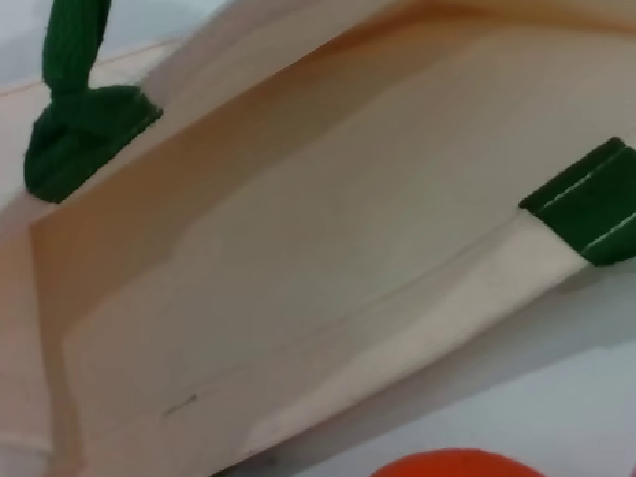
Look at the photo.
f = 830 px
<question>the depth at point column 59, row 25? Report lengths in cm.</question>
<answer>Approximately 22.9 centimeters</answer>
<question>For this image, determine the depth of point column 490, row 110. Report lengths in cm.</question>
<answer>Approximately 37.3 centimeters</answer>
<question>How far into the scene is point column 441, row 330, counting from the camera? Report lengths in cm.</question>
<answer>Approximately 28.6 centimeters</answer>
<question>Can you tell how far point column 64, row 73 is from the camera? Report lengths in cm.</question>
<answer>Approximately 23.1 centimeters</answer>
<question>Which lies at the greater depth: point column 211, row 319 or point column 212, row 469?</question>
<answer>Point column 211, row 319</answer>
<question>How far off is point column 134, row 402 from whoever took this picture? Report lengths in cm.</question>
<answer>Approximately 28.7 centimeters</answer>
